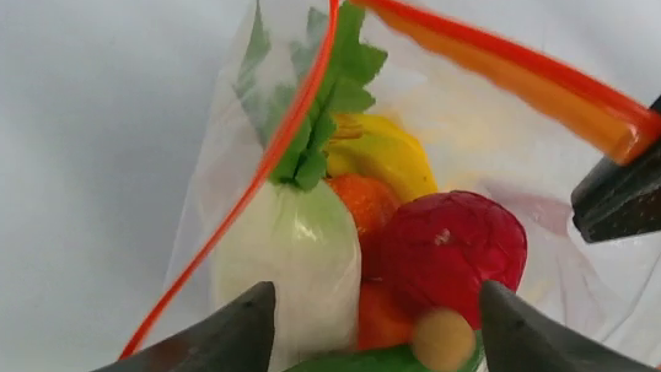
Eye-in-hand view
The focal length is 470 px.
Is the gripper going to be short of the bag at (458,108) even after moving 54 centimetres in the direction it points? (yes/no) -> No.
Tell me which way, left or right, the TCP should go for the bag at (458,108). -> Right.
